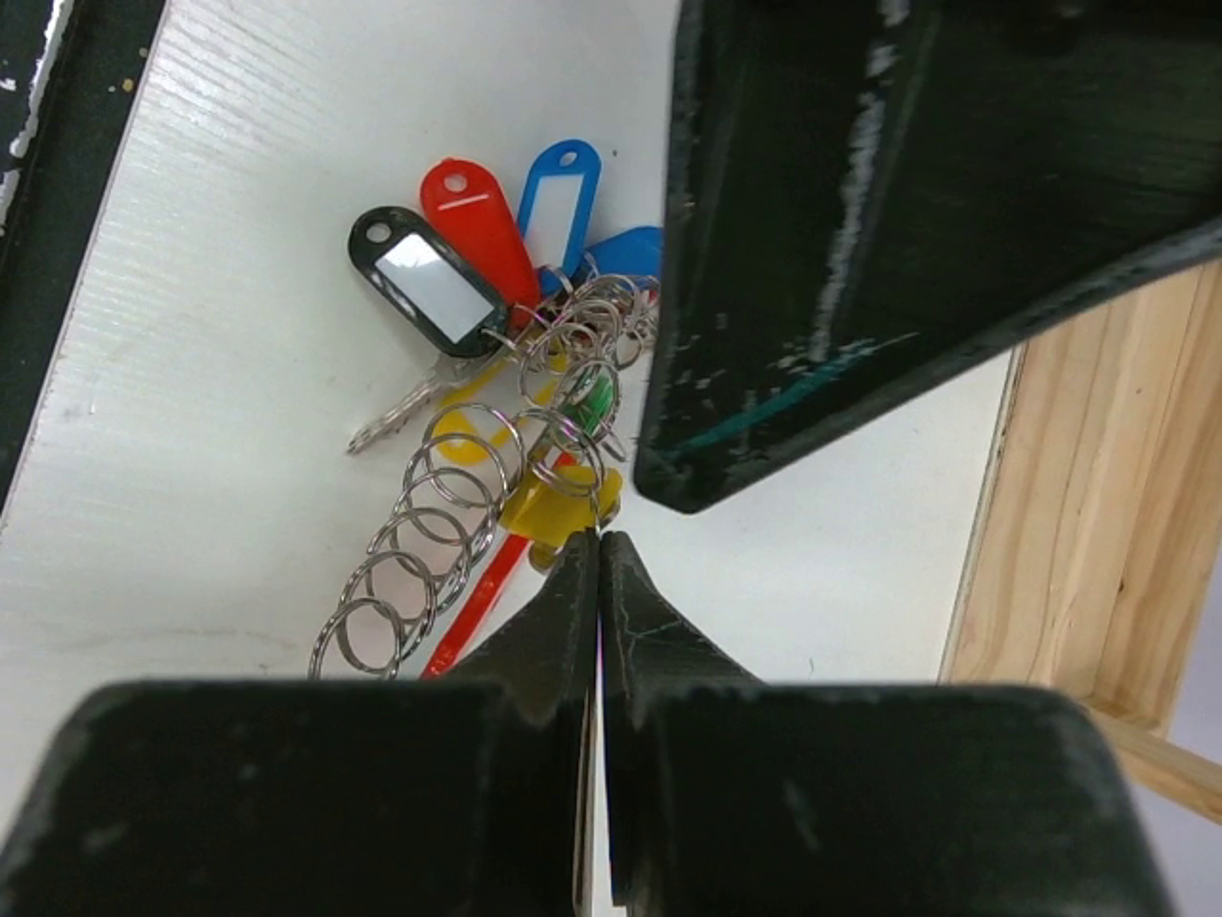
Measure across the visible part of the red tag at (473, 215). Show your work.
Physical span ≈ 4.4 cm
Opposite edges: (437, 167), (539, 300)
Apparent span = √((539 − 437)² + (300 − 167)²) = 168 px
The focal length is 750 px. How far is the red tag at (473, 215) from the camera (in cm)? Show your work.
Depth = focal length × physical span ÷ apparent span = 750 × 4.4 ÷ 168 = 19.6 cm
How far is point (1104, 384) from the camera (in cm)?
35.7
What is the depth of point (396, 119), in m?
0.190
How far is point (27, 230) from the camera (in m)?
0.153
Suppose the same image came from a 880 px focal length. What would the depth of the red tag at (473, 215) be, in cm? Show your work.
Depth = focal length × physical span ÷ apparent span = 880 × 4.4 ÷ 168 = 23.0 cm
